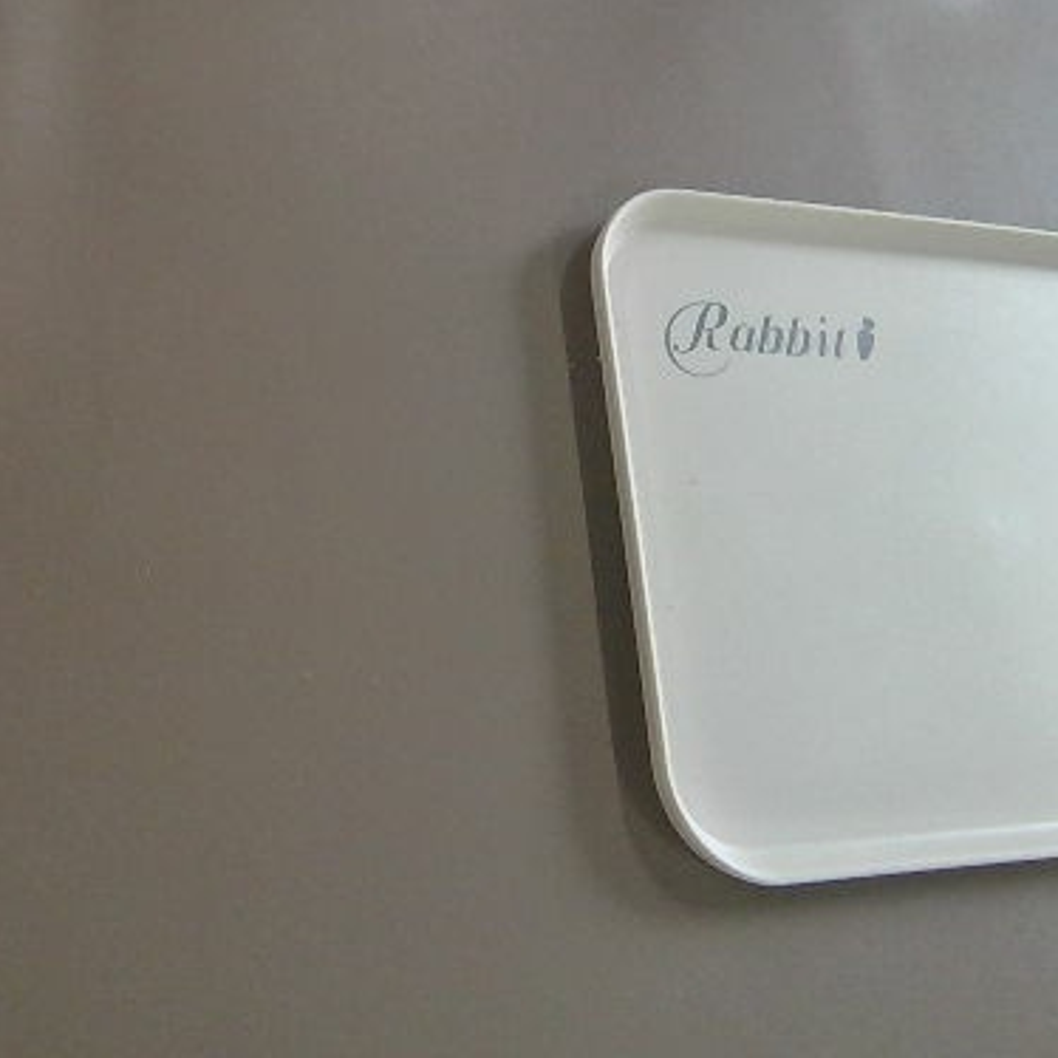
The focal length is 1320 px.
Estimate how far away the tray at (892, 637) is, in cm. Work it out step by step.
Physical size ≈ 22.7 cm
Edge pixels: (933, 219), (933, 869)
Apparent size = 869 - 219 = 650 px
Distance = focal length · physical size / apparent size = 1320 · 22.7 / 650 = 46.1 cm
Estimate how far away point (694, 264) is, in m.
0.45
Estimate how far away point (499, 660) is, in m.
0.38
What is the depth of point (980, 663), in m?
0.43
